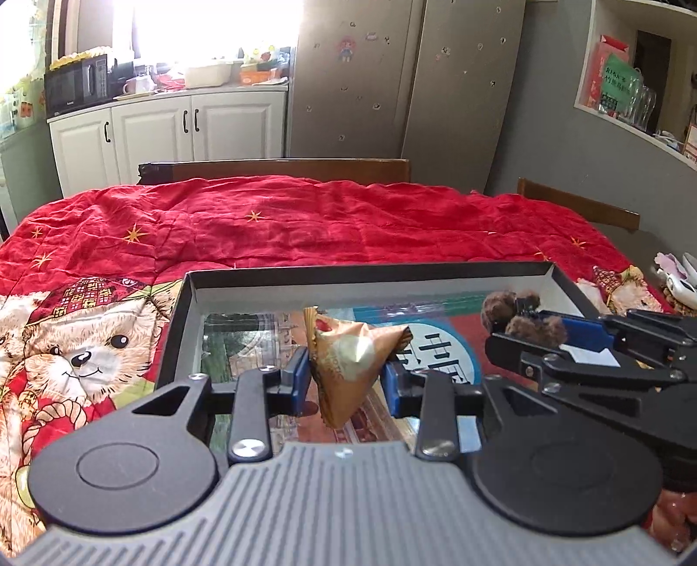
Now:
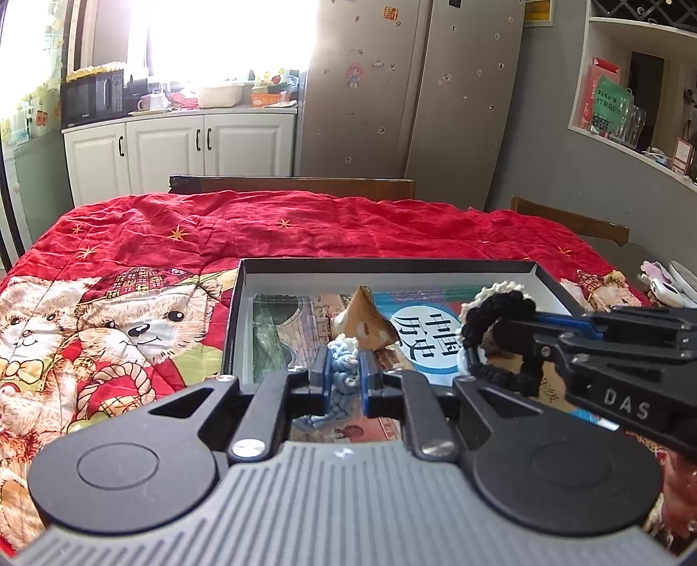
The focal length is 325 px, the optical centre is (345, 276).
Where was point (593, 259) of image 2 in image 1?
[610, 253]
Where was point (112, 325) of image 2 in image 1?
[57, 351]
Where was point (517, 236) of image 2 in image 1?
[526, 224]
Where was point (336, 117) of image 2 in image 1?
[328, 93]
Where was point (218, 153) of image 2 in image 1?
[206, 135]
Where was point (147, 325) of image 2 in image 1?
[89, 354]
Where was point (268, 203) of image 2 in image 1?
[240, 191]
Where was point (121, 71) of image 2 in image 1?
[104, 55]
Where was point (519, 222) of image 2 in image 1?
[527, 208]
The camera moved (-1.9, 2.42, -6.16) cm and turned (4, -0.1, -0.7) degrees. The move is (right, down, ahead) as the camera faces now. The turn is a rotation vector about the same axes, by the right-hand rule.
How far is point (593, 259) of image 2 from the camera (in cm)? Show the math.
Match in image 1: (610, 253)
Lens distortion: too large to triangulate
Depth ~ 44.5 cm
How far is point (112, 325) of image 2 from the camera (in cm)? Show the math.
Match in image 1: (57, 351)
Lens distortion: too large to triangulate
Depth ~ 22.7 cm
